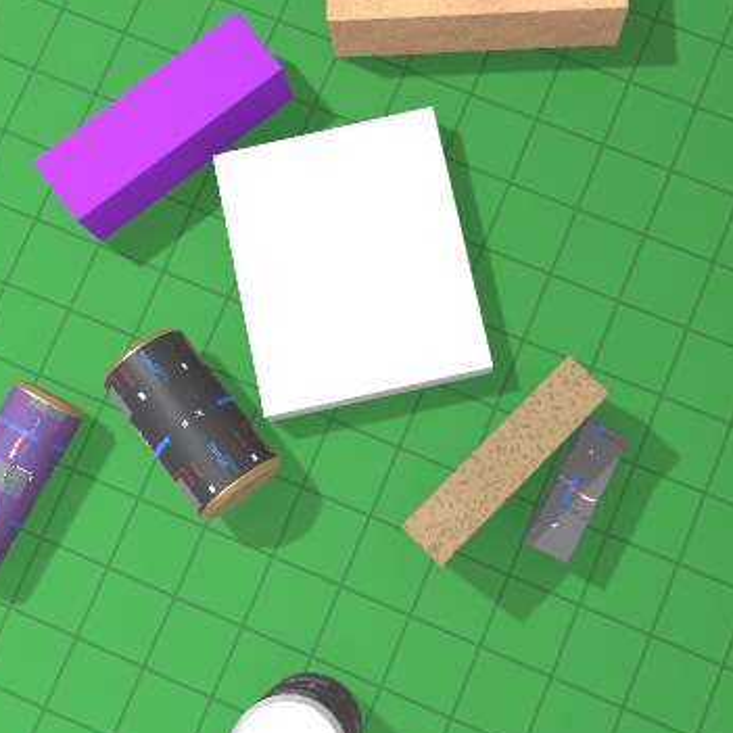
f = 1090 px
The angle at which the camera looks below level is 81 deg.
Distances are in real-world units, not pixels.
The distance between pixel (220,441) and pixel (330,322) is 115 mm.
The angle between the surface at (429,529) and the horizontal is 0 deg.
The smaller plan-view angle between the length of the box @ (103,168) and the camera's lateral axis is 37 deg.
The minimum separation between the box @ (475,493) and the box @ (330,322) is 34 mm.
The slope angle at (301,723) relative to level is 0 deg.
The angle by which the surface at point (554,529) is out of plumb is 90 deg.
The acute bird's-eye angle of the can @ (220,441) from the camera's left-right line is 52 deg.
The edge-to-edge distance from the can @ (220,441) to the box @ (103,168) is 97 mm.
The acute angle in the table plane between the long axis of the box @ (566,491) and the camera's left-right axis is 62 deg.
